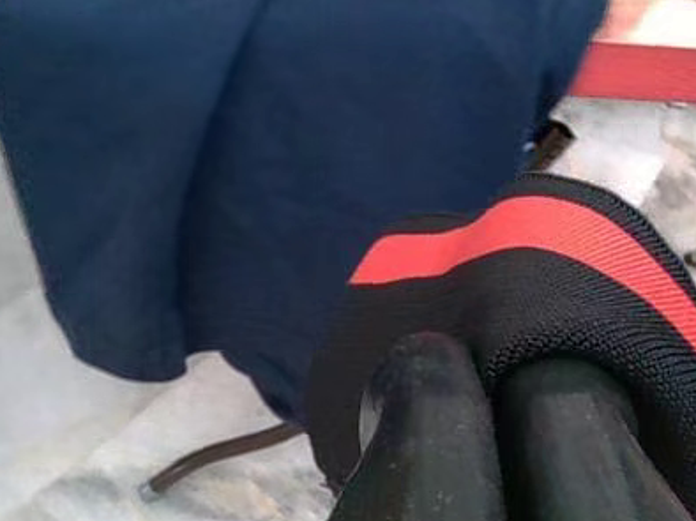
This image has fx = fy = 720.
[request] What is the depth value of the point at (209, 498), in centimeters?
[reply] 90.2 centimeters
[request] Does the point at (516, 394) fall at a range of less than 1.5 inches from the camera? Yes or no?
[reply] No
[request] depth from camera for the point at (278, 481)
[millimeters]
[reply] 911 millimeters
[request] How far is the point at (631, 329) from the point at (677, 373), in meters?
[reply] 0.007 meters
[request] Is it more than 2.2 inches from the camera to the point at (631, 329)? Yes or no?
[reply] Yes
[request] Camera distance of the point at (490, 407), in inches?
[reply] 3.0 inches
